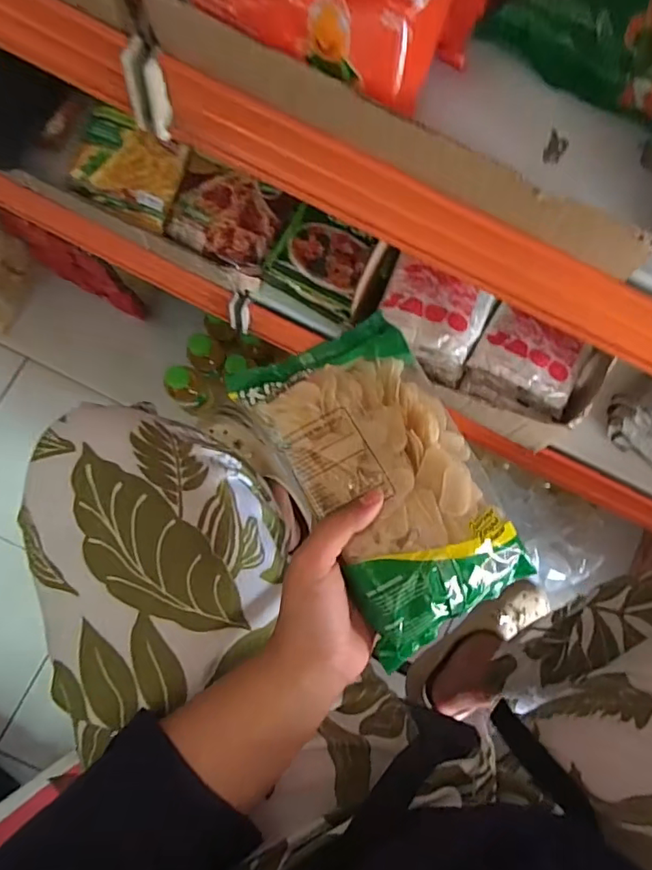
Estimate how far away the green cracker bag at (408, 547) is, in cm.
32.5
